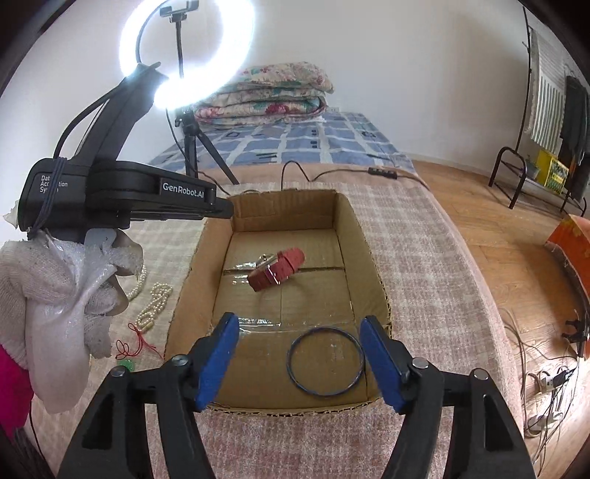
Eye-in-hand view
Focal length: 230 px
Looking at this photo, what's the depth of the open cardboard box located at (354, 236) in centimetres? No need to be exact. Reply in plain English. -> Close to 25 cm.
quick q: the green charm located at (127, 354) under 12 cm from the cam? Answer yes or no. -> no
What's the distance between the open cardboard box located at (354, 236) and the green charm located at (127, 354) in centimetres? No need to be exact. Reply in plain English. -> Around 31 cm, point to point.
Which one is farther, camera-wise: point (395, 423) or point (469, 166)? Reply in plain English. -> I think point (469, 166).
